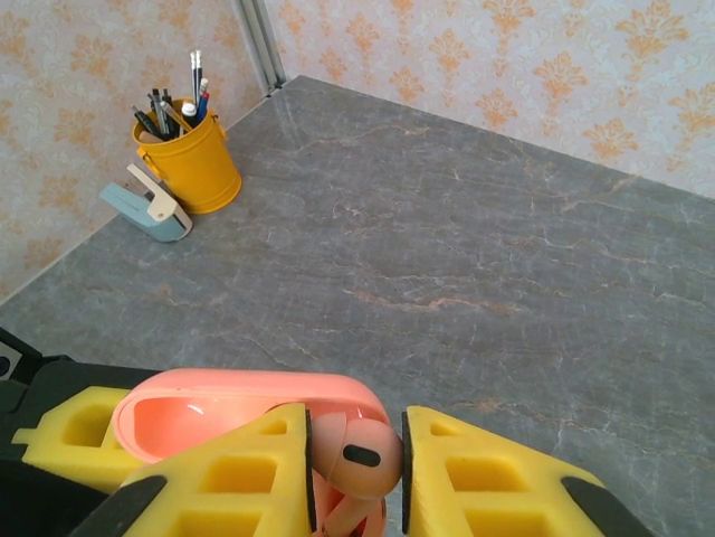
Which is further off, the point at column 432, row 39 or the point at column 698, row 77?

Probably the point at column 432, row 39.

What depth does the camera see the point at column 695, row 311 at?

40.3 cm.

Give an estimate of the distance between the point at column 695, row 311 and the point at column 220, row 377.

Roughly 45.9 cm in a straight line.

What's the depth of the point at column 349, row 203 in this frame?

The point at column 349, row 203 sits about 55.7 cm away.

